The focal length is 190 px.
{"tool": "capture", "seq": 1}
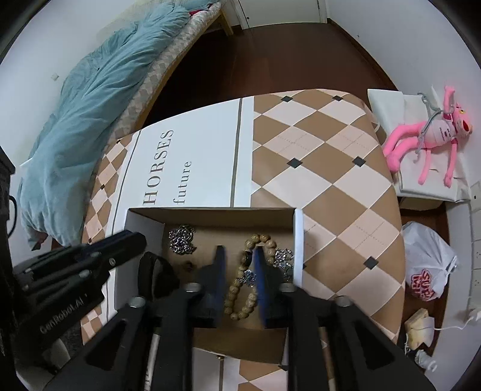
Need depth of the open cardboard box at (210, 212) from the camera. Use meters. ~0.159 m
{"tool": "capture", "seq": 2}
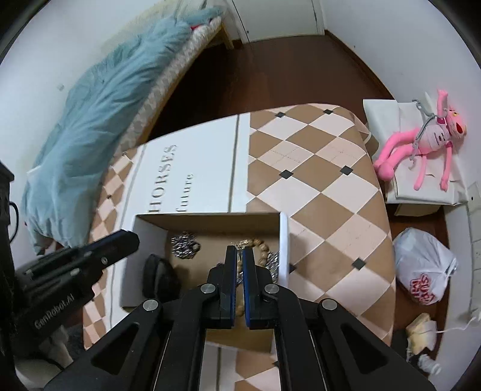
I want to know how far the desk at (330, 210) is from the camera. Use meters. ~0.200 m
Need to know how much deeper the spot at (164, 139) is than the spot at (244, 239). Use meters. ~0.140 m
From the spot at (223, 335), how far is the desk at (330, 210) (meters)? ~0.180 m
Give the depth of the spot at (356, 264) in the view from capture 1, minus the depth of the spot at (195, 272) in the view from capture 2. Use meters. -0.066 m
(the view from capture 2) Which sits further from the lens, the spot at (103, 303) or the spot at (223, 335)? the spot at (103, 303)
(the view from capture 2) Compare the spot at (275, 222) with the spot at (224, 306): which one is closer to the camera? the spot at (224, 306)
